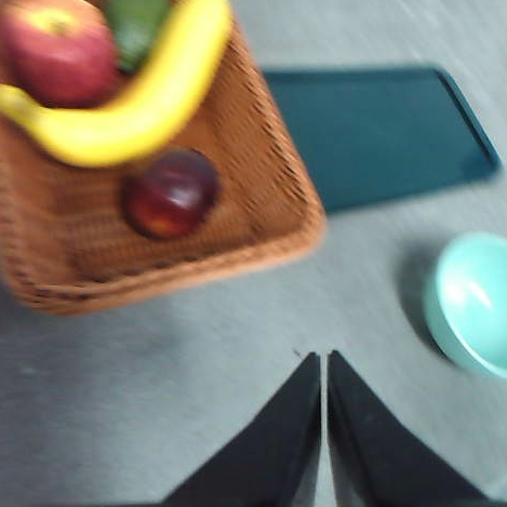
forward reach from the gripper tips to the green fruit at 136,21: 30 cm.
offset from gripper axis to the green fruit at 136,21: Left 14 cm; up 10 cm.
